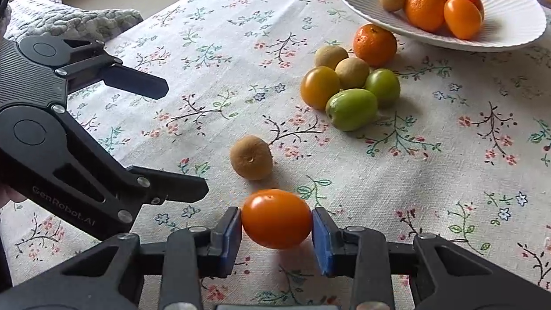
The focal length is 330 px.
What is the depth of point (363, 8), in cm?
26.1
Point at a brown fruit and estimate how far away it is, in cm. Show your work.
Position in the image: (251, 158)
Edge pixels: (244, 136), (257, 181)
Span in the image = √((257 − 244)² + (181 − 136)²) = 47 px
Real span ≈ 2.9 cm
Depth = focal length × real span / span in the image = 330 × 2.9 / 47 = 20.4 cm
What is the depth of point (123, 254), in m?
0.076
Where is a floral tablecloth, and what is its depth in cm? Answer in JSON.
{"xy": [498, 192], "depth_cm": 16.8}
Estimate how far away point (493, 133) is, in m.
0.198
